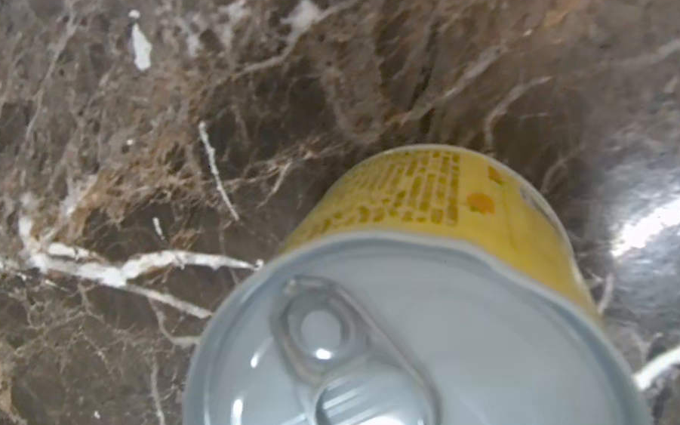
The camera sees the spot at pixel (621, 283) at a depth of 5 inches.
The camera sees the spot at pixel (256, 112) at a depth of 5 inches.
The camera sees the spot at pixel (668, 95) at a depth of 4 inches.
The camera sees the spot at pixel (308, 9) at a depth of 5 inches.
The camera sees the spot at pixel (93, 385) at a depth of 7 inches.
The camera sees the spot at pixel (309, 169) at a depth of 5 inches.
